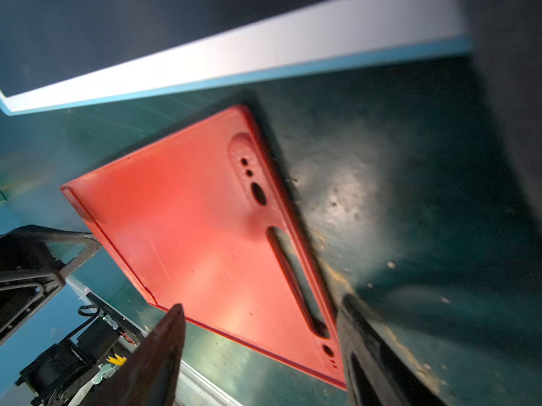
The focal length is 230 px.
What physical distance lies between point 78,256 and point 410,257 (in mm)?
252

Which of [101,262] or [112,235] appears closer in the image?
[112,235]

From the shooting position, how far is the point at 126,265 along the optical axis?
21.0 cm

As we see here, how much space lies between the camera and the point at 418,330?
8.7 centimetres

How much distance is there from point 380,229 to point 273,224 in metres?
0.035

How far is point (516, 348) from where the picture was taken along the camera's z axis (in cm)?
7.3

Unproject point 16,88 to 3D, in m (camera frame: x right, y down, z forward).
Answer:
(-0.159, -0.066, 0.128)

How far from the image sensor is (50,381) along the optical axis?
1.263ft

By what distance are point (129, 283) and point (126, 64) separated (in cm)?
24.8

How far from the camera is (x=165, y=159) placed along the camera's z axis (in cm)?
9.6

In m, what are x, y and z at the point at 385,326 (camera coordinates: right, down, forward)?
(0.044, 0.044, 0.094)

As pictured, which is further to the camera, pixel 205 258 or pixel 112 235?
pixel 112 235

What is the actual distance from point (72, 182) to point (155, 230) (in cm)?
9.4

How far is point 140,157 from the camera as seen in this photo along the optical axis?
0.342 ft

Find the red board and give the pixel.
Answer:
(197, 229)

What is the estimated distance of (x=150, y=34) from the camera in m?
0.068

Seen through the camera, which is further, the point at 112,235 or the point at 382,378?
the point at 112,235

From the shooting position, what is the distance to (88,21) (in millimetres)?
75
